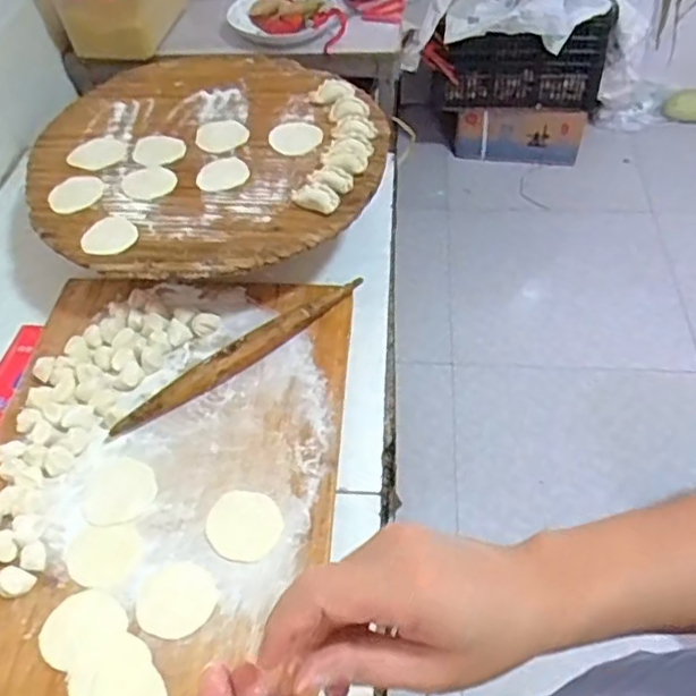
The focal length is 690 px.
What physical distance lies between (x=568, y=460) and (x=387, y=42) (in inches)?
37.63

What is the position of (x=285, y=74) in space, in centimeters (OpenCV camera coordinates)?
(-9.4, -40.8, 103.1)

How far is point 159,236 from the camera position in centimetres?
80.0

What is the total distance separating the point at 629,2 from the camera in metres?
2.014

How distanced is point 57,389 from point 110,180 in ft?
0.935

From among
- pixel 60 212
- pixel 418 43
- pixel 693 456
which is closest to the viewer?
pixel 60 212

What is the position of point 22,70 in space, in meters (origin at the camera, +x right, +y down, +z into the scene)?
(-0.565, -0.480, 1.198)

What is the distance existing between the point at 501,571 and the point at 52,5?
125.6cm

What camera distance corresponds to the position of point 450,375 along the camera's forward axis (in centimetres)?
170.2

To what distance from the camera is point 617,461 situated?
4.957ft

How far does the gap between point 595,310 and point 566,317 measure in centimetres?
8.3

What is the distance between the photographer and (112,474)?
0.706 metres

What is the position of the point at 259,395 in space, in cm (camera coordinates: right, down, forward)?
(-9.9, 5.2, 76.8)

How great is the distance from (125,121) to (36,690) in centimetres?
72.1

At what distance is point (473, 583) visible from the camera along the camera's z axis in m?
0.276

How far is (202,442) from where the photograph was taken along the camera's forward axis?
73.0 cm

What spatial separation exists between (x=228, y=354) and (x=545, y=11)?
63.44 inches

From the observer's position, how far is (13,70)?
3.864 feet

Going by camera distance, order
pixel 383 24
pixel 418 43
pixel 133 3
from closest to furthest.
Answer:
pixel 133 3 → pixel 383 24 → pixel 418 43

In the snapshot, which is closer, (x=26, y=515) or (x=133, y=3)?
(x=26, y=515)

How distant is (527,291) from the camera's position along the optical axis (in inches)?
74.80

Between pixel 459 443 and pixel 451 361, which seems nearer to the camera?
pixel 459 443

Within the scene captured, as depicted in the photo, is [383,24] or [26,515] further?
[383,24]
